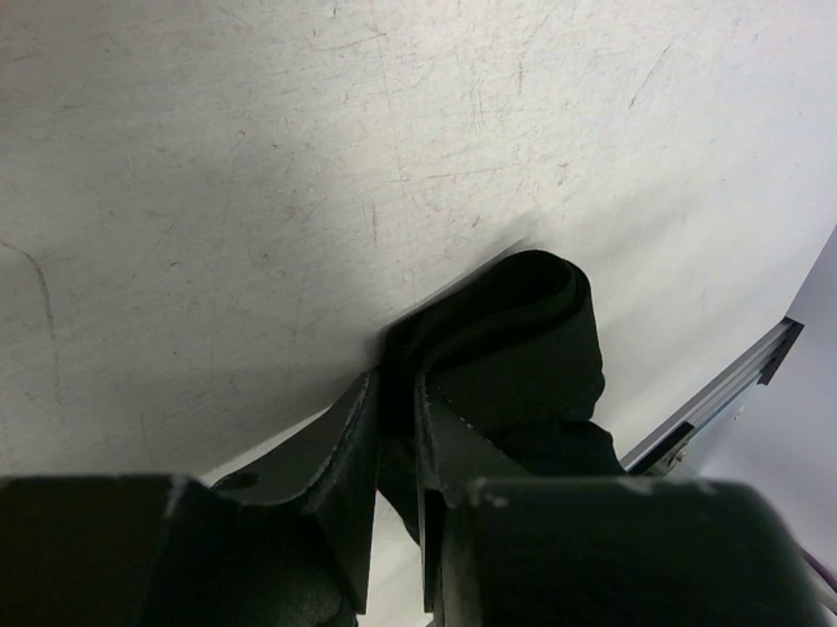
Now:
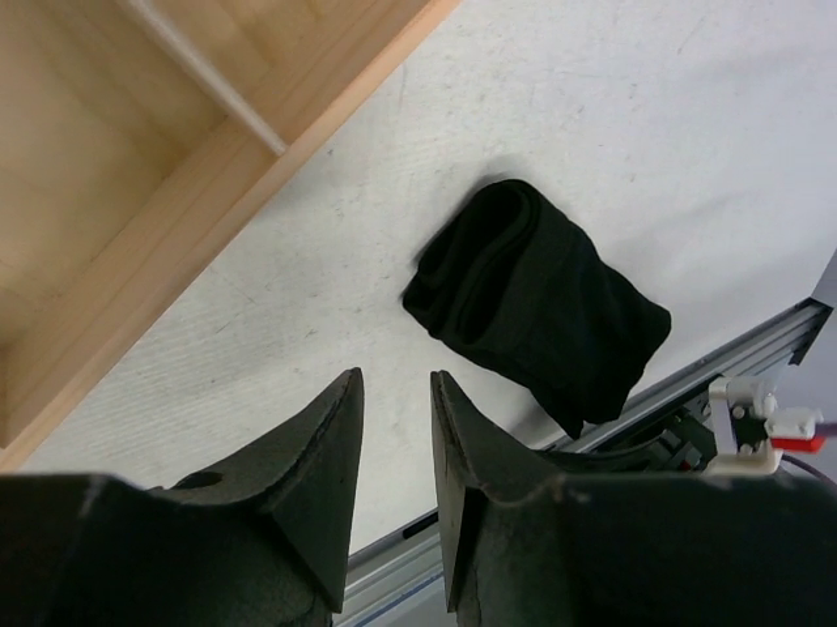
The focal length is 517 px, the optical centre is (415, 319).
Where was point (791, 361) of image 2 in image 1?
[760, 381]
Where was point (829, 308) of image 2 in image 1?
[800, 325]
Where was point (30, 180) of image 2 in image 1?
out of view
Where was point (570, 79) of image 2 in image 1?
[447, 184]
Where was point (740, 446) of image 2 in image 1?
out of view
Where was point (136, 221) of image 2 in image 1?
out of view
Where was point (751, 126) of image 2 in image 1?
[730, 174]
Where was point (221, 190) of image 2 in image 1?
out of view
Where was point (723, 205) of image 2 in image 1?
[694, 272]
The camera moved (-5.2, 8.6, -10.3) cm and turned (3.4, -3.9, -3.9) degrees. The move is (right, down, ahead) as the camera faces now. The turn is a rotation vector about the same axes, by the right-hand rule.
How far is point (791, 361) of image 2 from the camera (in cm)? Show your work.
Same point in image 1: (760, 381)
Lens distortion: small
Without the rotation = (760, 381) rotated by (-3.4, 3.9, 3.9) degrees = (811, 442)
Shift in y = 442 - 361 = 81 px
Pixels from centre = 442 - 319 = 123 px
Depth = (focal length × move down - pixels from centre × move ahead) / shift = (517 × 8.6 - 123 × (-10.3)) / 81 = (4446.2 - (-1266.9)) / 81 = 5713.1 / 81 = 70.5 cm
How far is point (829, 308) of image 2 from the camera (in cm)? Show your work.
Same point in image 1: (800, 325)
Lens distortion: small
Without the rotation = (800, 325) rotated by (-3.4, 3.9, 3.9) degrees = (857, 386)
Shift in y = 386 - 308 = 78 px
Pixels from centre = 386 - 319 = 67 px
Depth = (focal length × move down - pixels from centre × move ahead) / shift = (517 × 8.6 - 67 × (-10.3)) / 78 = (4446.2 - (-690.1)) / 78 = 5136.3 / 78 = 65.9 cm
